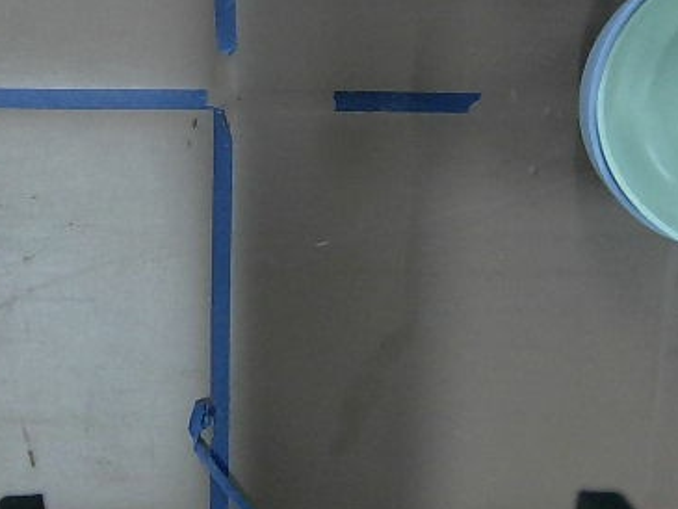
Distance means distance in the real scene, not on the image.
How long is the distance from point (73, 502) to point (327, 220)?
8.26 inches

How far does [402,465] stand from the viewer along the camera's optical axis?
48.8cm

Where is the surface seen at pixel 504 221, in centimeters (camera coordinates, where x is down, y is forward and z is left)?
(-1.7, 46.0, -8.6)

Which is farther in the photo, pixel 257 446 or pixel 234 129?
pixel 257 446

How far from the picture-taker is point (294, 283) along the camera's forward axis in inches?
17.91

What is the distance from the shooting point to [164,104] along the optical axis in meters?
0.423

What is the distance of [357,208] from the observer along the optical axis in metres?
0.449

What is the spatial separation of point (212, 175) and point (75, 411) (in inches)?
5.86

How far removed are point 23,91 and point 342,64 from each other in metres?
0.161

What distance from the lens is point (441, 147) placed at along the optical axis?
0.446 m

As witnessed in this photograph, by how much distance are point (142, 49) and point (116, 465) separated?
0.225 m

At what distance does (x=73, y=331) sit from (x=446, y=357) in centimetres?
20.0

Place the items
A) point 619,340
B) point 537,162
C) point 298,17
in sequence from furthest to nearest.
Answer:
1. point 619,340
2. point 537,162
3. point 298,17

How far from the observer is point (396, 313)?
46.5cm

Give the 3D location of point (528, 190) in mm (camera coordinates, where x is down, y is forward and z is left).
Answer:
(-34, 458, -98)

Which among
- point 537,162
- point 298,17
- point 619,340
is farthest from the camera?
point 619,340

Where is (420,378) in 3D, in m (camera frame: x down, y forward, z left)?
(0.066, 0.476, -0.043)

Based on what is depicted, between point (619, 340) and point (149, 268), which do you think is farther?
point (619, 340)

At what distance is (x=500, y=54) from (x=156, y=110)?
0.176m

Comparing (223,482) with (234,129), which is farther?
(223,482)

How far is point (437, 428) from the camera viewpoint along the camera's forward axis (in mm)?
485

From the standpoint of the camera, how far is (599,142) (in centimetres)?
40.7

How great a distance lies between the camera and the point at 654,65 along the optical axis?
0.439m
